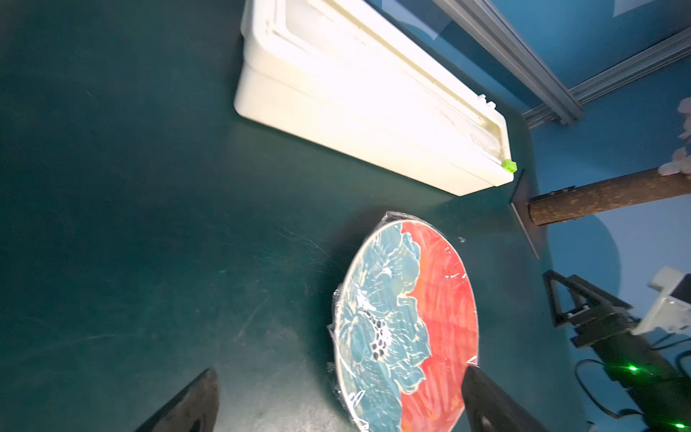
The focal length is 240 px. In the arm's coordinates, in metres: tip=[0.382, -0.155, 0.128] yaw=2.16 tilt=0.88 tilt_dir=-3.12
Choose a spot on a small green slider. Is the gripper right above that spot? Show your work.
Small green slider: at (509, 165)
Where the gripper would land: (260, 328)
Offset right in the picture ≈ 0.269 m
Offset up in the picture ≈ 0.168 m
Picture right, in the arm's axes = (cos(yaw), sin(yaw)) = (cos(2.16), sin(2.16)) = (-0.556, 0.831)
Picture up, in the arm's axes = (-sin(yaw), cos(yaw)) = (-0.831, -0.556)
Move = offset right * picture right + offset up * picture up = 0.269 * (-0.556, 0.831) + 0.168 * (-0.831, -0.556) = (-0.289, 0.130) m
Goal = tip + move = (0.382, -0.155) + (-0.289, 0.130) = (0.093, -0.025) m
Length of the move = sqrt((-0.289)^2 + 0.130^2) = 0.317 m
Lined up (within 0.02 m)? 0.317 >= 0.02, so no
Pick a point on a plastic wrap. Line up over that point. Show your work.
Plastic wrap: at (404, 327)
Where the gripper would land: (260, 328)
Offset right in the picture ≈ 0.148 m
Offset up in the picture ≈ -0.009 m
Picture right, in the arm's axes = (cos(yaw), sin(yaw)) = (cos(2.16), sin(2.16)) = (-0.556, 0.831)
Picture up, in the arm's axes = (-sin(yaw), cos(yaw)) = (-0.831, -0.556)
Move = offset right * picture right + offset up * picture up = 0.148 * (-0.556, 0.831) + (-0.009) * (-0.831, -0.556) = (-0.075, 0.128) m
Goal = tip + move = (0.382, -0.155) + (-0.075, 0.128) = (0.307, -0.027) m
Length of the move = sqrt((-0.075)^2 + 0.128^2) = 0.148 m
Lined up before moving (within 0.02 m)? 0.148 >= 0.02, so no
